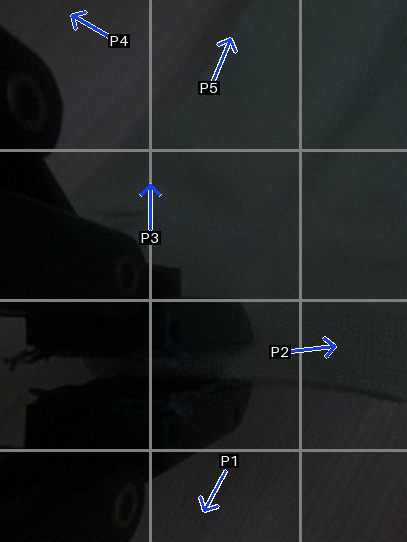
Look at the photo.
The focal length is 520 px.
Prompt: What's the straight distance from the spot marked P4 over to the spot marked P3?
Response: Around 64 millimeters.

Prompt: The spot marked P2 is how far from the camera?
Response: Around 99 millimeters.

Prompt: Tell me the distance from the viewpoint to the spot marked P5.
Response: Around 173 millimeters.

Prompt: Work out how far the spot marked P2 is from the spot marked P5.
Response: Around 118 millimeters.

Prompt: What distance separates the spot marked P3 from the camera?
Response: Around 154 millimeters.

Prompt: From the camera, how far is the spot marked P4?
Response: Around 171 millimeters.

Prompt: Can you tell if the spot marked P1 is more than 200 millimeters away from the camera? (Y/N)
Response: N.

